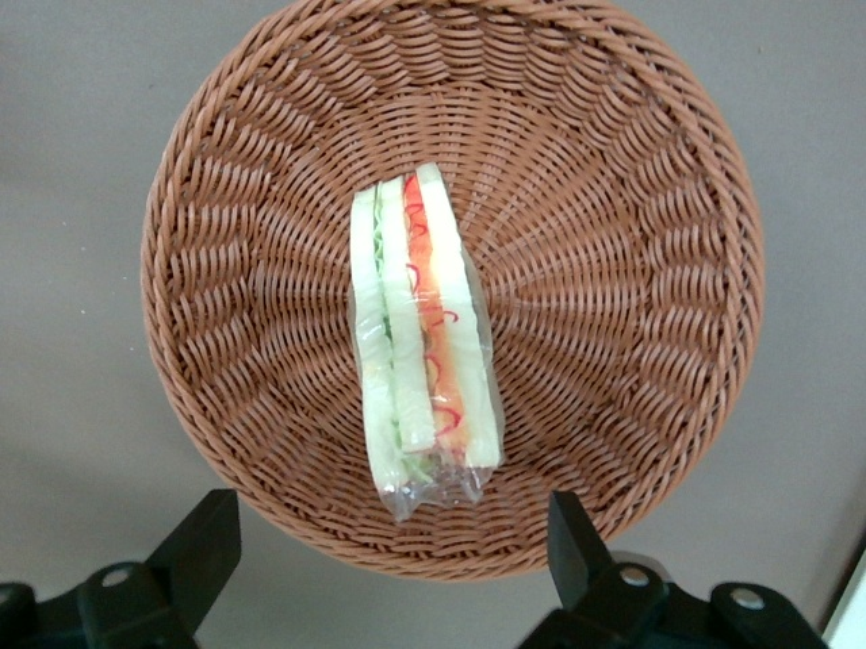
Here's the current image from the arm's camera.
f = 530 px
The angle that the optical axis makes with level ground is 78°.
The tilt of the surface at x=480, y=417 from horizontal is 38°.
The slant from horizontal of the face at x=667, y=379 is 60°.
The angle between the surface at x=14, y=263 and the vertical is 90°.
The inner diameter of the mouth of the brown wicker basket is 28 cm.
